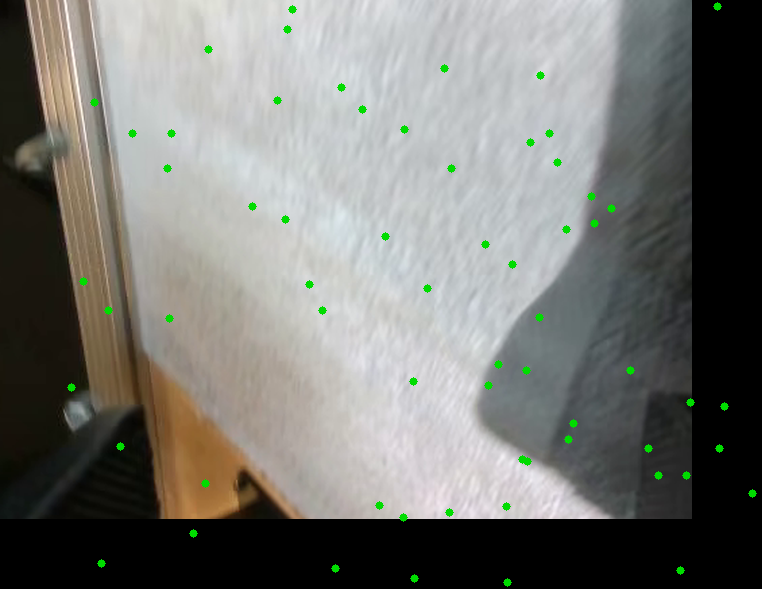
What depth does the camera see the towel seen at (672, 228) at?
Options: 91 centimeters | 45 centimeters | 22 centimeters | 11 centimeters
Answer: 22 centimeters
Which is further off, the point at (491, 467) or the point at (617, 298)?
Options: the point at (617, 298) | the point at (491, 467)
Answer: the point at (491, 467)
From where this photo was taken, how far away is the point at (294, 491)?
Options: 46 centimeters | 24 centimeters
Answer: 46 centimeters
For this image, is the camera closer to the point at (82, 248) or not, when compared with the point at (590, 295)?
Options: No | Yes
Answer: No
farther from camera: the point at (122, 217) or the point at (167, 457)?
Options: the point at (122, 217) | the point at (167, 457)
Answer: the point at (167, 457)
